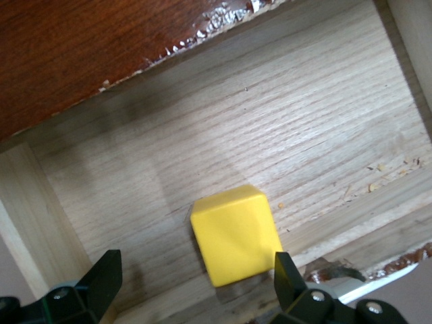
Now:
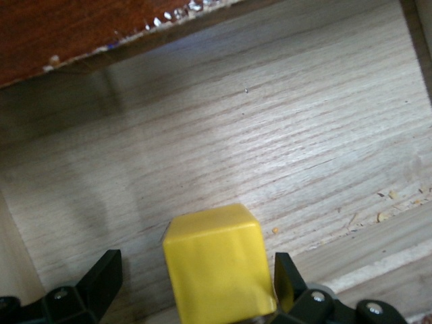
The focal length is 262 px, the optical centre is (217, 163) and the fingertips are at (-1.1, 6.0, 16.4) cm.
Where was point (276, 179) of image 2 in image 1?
[278, 162]
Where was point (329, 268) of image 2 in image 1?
[327, 231]
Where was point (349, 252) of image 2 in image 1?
[344, 218]
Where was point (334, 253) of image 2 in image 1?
[331, 220]
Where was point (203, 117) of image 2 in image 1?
[212, 114]
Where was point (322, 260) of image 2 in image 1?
[322, 226]
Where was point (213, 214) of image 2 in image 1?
[227, 193]
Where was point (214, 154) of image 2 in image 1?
[224, 144]
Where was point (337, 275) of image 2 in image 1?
[333, 235]
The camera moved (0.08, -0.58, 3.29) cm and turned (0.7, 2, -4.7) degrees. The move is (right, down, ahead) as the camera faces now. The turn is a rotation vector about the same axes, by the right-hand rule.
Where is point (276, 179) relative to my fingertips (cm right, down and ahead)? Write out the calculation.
In image 1: (278, 162)
Lens distortion: small
With the camera's turn undone = (278, 162) rotated by (-0.7, -2, 4.7) degrees = (268, 170)
Parallax in y = 170 - 179 = -9 px, too small to triangulate
Estimated depth ≈ 17.7 cm
Right of the camera = (x - centre x) · depth / focal length = (276 - 217) · 17.7 / 262 = 4.0 cm
Down from the camera = (y - centre y) · depth / focal length = (179 - 163) · 17.7 / 262 = 1.1 cm
Offset = (right, down, depth) - fingertips = (4.0, 1.1, 17.7) - (-1.1, 6.0, 16.4) = (5.1, -4.9, 1.3) cm
Would closing now pinch that exact spot? no
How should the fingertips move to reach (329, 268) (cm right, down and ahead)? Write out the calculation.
In image 1: (327, 231)
Lens distortion: small
With the camera's turn undone = (327, 231) rotated by (-0.7, -2, 4.7) degrees = (311, 242)
Parallax in y = 242 - 268 = -26 px
Pixels from centre = 242 - 163 = 79 px
Depth = (focal length · move down - pixels from centre · move ahead) / parallax = (262 · (-0.58) - 79 · 3.29) / (-26) = (-151.96 - 259.91) / (-26) = -411.87 / (-26) = 15.8 cm
Right of the camera ≈ 6.8 cm
Down from the camera ≈ 6.5 cm
Offset = (right, down, depth) - fingertips = (6.8, 6.5, 15.8) - (-1.1, 6.0, 16.4) = (7.9, 0.5, -0.6) cm
Would closing now pinch that exact spot? no
